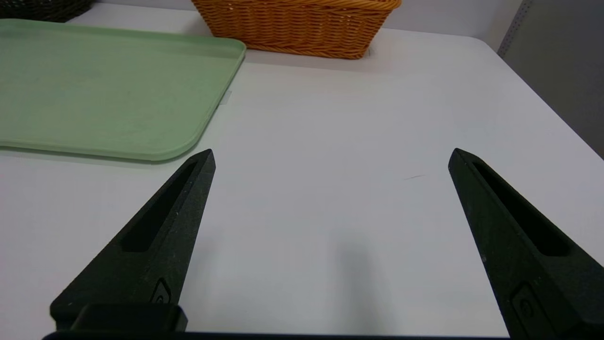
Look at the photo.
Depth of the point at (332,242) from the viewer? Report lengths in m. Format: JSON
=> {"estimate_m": 0.215}
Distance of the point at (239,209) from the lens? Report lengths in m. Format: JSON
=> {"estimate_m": 0.230}
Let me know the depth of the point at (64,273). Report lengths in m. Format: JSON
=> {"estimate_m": 0.185}
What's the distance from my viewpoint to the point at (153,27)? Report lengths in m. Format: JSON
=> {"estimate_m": 0.507}
